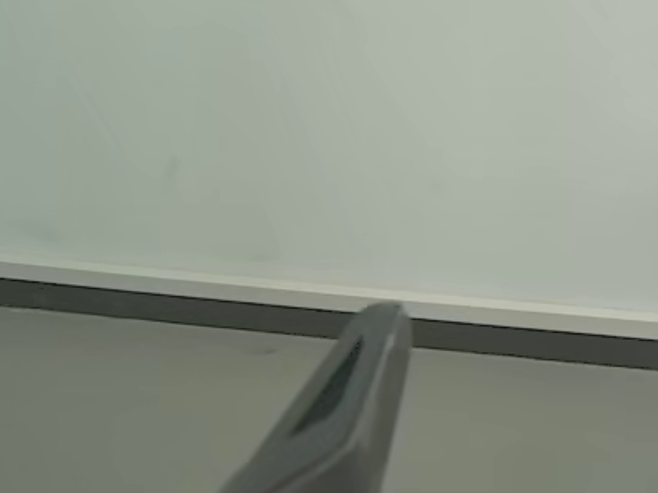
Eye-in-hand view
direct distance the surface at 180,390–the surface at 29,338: 21.9 cm
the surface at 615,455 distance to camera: 68.1 cm
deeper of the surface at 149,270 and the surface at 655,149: The surface at 149,270
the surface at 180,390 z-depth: 87.8 cm
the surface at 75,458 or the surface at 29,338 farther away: The surface at 29,338
